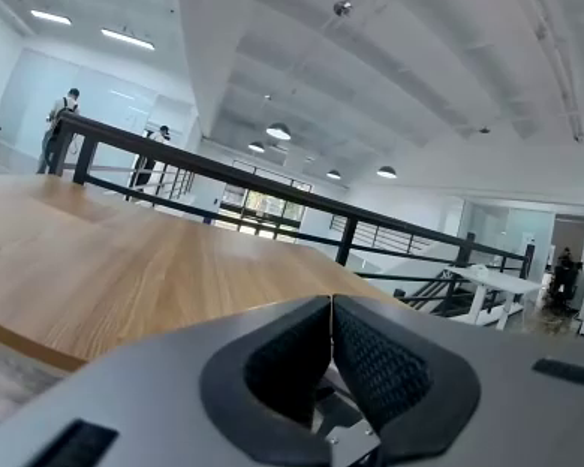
As far as I can tell, the spot at [467, 45] is 6.2 ft from the camera.
From the camera's viewpoint, the closer of the spot at [520, 87] and the spot at [479, 150] is the spot at [520, 87].
Seen from the camera, the spot at [357, 75] lies at a depth of 12.4 ft.
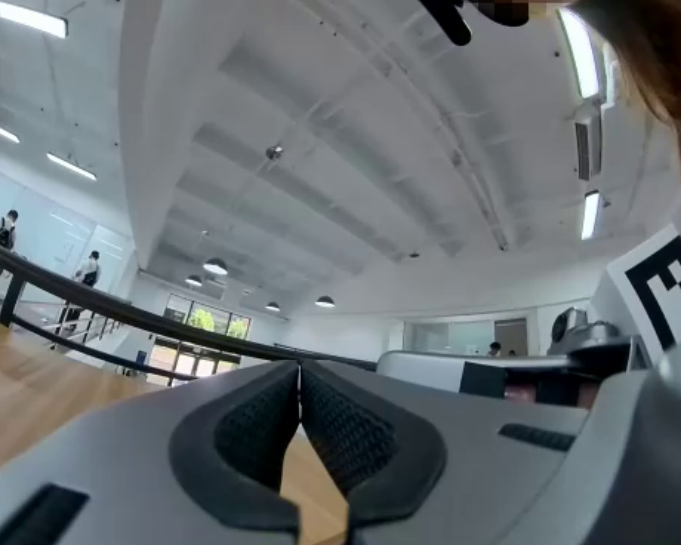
As far as I can tell, the spot at [471, 338] is 21.0 ft from the camera.
From the camera's viewpoint, the closer of the spot at [233, 150] and the spot at [234, 55] is the spot at [234, 55].
Seen from the camera, the spot at [185, 197] lies at a depth of 13.6 ft.
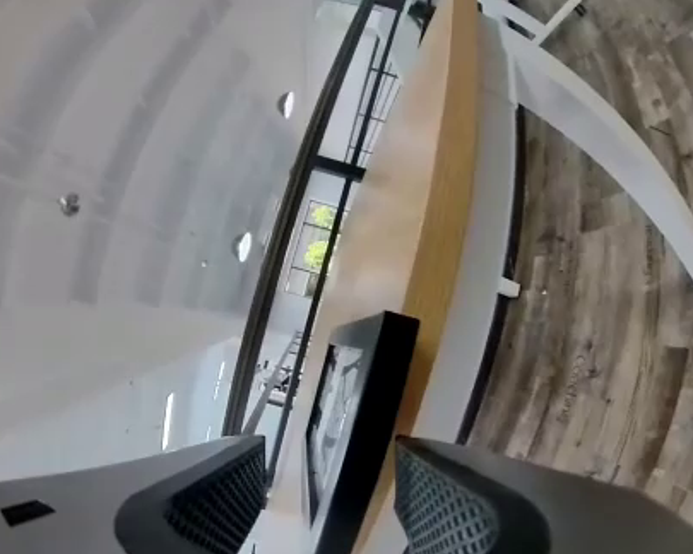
As far as I can tell, the spot at [129, 142] is 9.0 ft from the camera.
From the camera's viewpoint, the closer of the spot at [166, 132] and the spot at [124, 146] is the spot at [124, 146].
Seen from the camera, the spot at [153, 151] lies at a depth of 10.8 ft.
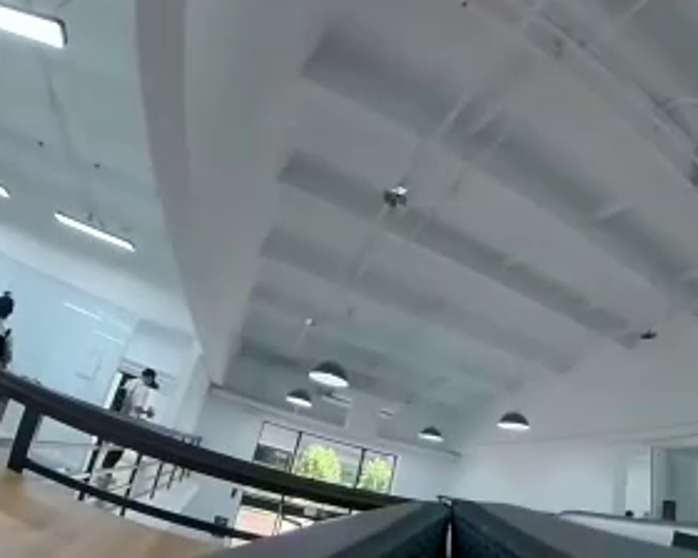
As far as I can tell, the spot at [659, 424] is 13.7 ft from the camera.
From the camera's viewpoint, the closer of the spot at [554, 477] and the spot at [437, 457] is the spot at [554, 477].
Seen from the camera, the spot at [170, 188] lies at a depth of 7.0 ft.
